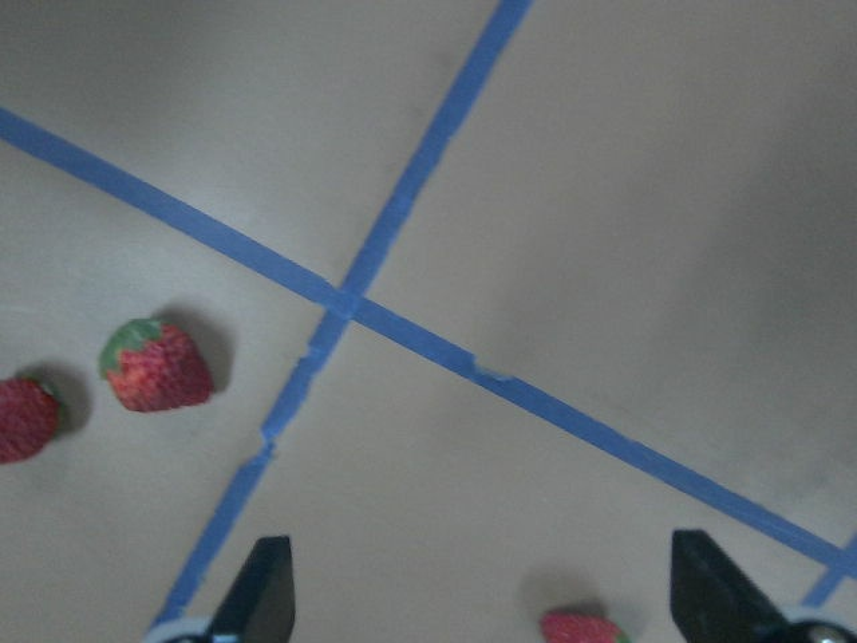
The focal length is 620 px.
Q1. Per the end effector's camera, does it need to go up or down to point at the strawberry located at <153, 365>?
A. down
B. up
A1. B

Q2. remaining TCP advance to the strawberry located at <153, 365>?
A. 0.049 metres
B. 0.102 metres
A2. A

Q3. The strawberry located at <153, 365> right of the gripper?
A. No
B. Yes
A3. A

